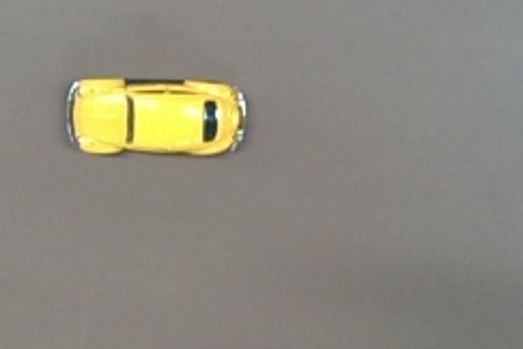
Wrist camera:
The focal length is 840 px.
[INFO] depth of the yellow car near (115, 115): 0.511 metres
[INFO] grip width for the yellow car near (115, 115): 0.044 metres
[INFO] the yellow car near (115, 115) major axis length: 0.110 metres
